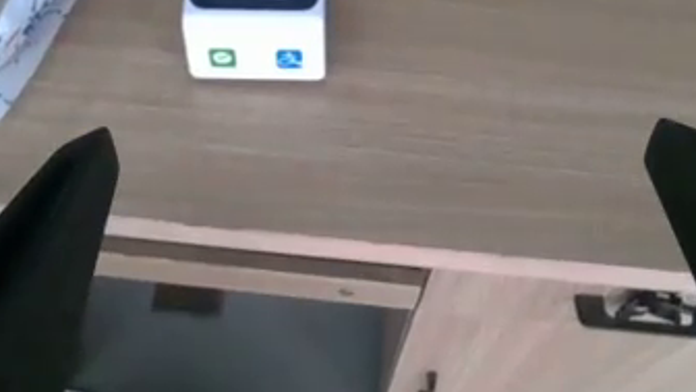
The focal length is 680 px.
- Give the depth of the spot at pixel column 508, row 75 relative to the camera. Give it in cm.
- about 49.2cm
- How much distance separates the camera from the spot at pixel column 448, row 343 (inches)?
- about 25.4in
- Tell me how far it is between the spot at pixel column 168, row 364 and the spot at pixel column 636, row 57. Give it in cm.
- about 85.8cm
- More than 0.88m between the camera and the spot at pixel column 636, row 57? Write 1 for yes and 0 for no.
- 0
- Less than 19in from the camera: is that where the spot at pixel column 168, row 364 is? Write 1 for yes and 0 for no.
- 0
